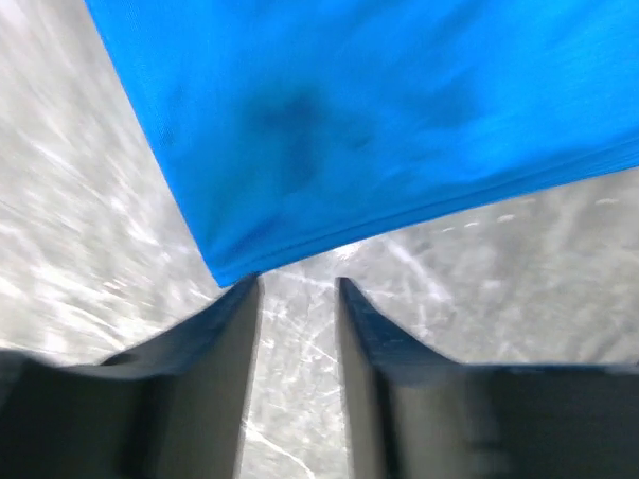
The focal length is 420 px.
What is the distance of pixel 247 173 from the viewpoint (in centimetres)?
17.0

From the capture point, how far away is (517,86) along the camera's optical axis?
0.158 meters

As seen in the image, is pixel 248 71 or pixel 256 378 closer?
pixel 248 71

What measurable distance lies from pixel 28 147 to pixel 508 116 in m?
0.193

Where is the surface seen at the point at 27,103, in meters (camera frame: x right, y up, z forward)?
(-0.114, 0.053, 0.158)

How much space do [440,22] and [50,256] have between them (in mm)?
191

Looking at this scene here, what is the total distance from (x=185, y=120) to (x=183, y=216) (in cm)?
4.2

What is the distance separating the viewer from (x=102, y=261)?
188mm

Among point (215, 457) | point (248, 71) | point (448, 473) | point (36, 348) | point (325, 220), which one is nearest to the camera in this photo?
point (448, 473)

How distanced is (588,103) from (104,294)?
0.738 feet

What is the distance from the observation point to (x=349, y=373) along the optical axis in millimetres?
111

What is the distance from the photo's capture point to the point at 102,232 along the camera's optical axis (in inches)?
7.18

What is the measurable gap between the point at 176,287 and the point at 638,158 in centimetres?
20.9

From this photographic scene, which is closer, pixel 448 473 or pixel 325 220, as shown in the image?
pixel 448 473

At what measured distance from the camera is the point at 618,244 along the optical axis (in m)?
0.193

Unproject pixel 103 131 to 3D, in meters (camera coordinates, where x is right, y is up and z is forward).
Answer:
(-0.087, 0.043, 0.164)

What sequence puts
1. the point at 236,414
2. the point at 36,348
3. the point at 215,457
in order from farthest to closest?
the point at 36,348
the point at 236,414
the point at 215,457

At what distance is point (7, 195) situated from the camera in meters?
0.174

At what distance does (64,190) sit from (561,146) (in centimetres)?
20.7

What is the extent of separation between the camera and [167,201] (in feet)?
0.581

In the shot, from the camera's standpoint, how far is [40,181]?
0.172 meters

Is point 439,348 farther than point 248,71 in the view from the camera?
Yes

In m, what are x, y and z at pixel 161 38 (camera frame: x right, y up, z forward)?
(-0.057, 0.073, 0.148)
